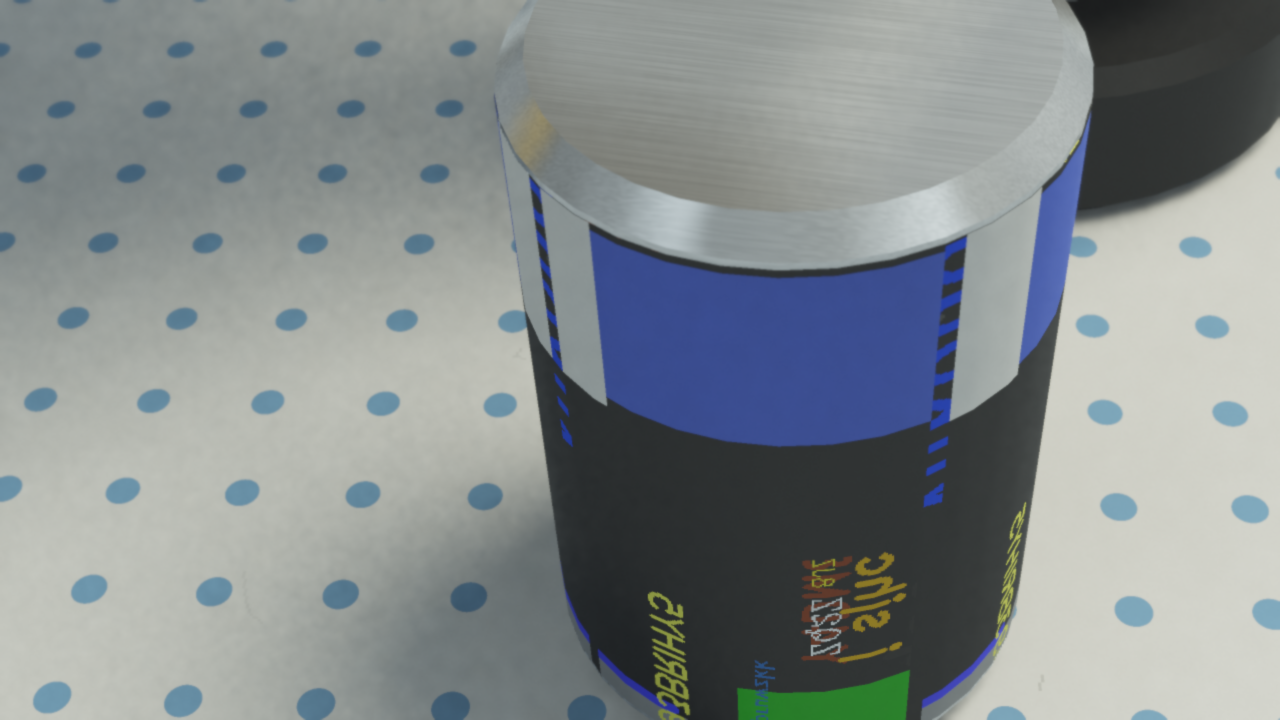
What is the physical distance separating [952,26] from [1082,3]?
0.455ft

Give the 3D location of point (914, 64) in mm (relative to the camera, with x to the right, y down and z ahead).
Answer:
(33, -35, 220)

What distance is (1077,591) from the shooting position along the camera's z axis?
299 mm

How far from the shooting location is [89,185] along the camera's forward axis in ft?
1.27

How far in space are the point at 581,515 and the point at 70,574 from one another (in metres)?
0.11

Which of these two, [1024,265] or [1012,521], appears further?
[1012,521]

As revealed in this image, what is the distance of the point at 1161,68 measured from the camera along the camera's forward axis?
0.34m

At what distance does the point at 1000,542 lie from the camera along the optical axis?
260 millimetres

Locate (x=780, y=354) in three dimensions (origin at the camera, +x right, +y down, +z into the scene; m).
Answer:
(0.016, -0.001, 0.213)

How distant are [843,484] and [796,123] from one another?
1.84 inches

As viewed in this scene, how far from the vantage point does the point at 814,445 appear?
22.4 centimetres

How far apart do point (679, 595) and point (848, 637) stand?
0.02 meters

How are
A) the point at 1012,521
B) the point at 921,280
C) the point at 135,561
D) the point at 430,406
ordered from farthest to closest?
the point at 430,406, the point at 135,561, the point at 1012,521, the point at 921,280

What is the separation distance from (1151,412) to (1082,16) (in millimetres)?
79

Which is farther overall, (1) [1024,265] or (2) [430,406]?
(2) [430,406]

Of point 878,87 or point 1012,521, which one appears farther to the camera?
point 1012,521

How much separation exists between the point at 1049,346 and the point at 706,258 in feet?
0.20

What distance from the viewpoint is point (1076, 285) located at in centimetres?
34.9

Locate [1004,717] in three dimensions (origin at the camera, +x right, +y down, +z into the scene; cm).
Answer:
(5.6, 5.5, 28.4)

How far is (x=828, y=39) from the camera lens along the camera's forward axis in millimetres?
224

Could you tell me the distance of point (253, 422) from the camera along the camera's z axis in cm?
33.6

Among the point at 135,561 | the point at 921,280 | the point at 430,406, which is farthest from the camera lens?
the point at 430,406

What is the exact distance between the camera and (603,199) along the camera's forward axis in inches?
8.24
